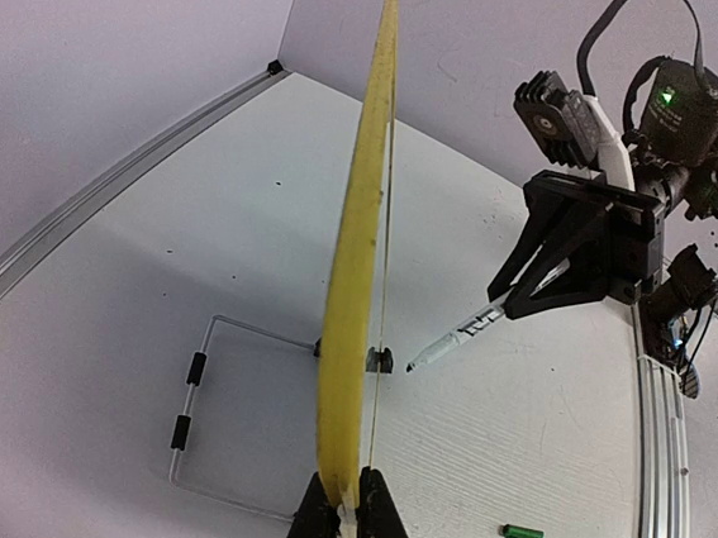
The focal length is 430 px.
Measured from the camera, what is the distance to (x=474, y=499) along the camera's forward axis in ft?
1.131

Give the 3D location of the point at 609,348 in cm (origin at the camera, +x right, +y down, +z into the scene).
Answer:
(35.4, 11.3, 53.3)

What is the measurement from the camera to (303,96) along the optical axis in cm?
68.7

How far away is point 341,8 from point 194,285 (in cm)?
55.9

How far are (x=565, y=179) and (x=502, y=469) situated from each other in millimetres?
275

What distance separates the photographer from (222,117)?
1.924 feet

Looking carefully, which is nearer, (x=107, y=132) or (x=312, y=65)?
(x=107, y=132)

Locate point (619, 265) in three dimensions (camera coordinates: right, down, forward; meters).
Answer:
(0.165, -0.002, 0.239)

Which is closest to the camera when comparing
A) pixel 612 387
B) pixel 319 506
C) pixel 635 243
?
pixel 319 506

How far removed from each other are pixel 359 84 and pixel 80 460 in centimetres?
72.2

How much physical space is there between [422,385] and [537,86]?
294mm

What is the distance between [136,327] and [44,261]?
128 mm

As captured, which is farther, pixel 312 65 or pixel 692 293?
pixel 312 65

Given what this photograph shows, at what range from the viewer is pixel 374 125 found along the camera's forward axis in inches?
3.45

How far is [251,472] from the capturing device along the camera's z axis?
30.6cm

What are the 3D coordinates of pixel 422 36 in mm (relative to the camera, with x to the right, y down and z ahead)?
(108, -391, 649)

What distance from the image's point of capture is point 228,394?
1.117 feet

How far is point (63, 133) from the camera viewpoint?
0.371m

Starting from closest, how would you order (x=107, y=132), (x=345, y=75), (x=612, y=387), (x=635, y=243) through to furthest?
(x=635, y=243), (x=107, y=132), (x=612, y=387), (x=345, y=75)

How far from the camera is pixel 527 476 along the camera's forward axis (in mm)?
373

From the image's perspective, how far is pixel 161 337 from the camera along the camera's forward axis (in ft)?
1.152

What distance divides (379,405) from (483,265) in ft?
0.849

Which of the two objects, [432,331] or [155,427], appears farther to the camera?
[432,331]
